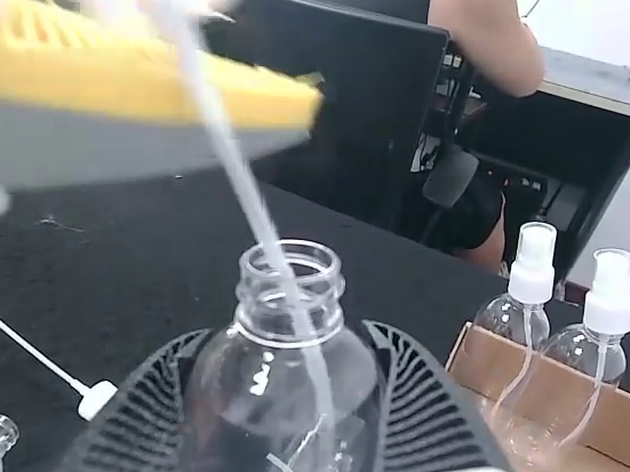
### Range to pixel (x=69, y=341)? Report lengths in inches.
Its depth is about 14.7 inches.

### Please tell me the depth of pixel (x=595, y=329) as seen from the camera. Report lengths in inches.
It's about 11.4 inches away.

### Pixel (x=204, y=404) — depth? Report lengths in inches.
Close to 4.2 inches.

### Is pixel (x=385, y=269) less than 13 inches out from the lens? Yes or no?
no

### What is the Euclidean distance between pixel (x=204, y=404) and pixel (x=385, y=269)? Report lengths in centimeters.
Approximately 39.8 centimeters.

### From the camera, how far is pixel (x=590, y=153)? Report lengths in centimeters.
That's 147.1 centimeters.

